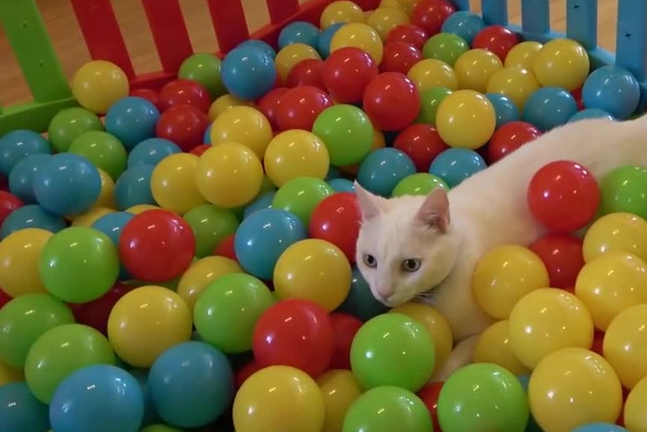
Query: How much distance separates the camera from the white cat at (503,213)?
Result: 106.3cm.
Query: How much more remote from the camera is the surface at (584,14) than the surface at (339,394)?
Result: 42.2cm.
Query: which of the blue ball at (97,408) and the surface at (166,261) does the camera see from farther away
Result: The surface at (166,261).
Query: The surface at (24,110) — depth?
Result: 131.6cm.
